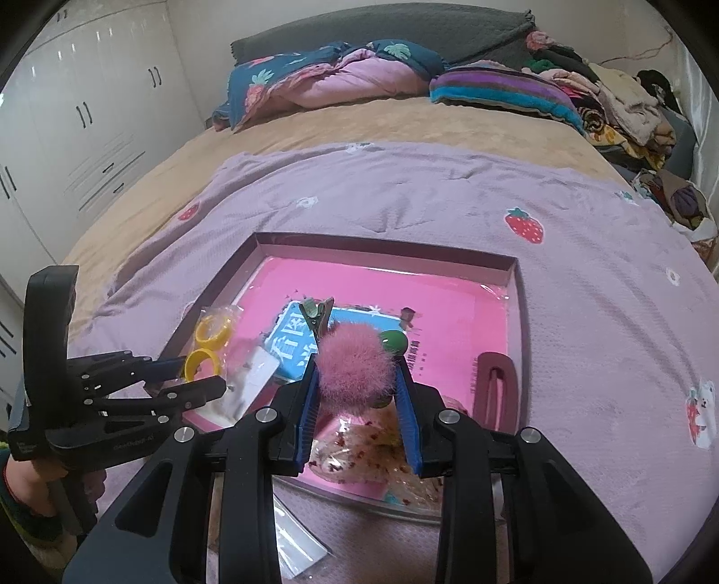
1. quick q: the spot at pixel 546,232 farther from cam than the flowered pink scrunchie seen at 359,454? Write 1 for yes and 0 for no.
1
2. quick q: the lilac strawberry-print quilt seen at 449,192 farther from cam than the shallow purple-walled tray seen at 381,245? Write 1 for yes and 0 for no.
1
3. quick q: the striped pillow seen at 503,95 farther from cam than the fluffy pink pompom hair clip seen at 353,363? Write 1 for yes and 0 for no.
1
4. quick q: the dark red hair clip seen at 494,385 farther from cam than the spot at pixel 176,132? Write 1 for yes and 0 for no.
0
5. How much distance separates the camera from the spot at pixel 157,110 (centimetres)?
151.8 centimetres or so.
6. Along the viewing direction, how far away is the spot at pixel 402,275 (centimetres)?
I'd say 28.4 centimetres.
